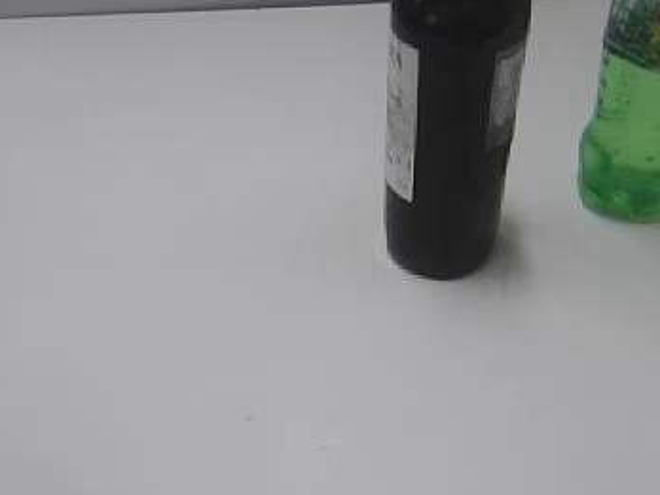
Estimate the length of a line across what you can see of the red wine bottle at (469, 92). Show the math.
Actual span: about 5.6 cm
Endpoints: (388, 88), (518, 95)
Span in the image = sqrt((518 - 388)^2 + (95 - 88)^2) = 130 px
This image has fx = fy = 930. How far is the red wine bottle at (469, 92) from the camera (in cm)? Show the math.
Distance = focal length * actual span / span in the image = 930 * 5.6 / 130 = 40.1 cm
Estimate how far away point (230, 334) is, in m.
0.443
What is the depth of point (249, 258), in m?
0.479
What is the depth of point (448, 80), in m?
0.385
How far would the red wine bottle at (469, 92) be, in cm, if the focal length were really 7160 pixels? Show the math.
Distance = focal length * actual span / span in the image = 7160 * 5.6 / 130 = 308.4 cm
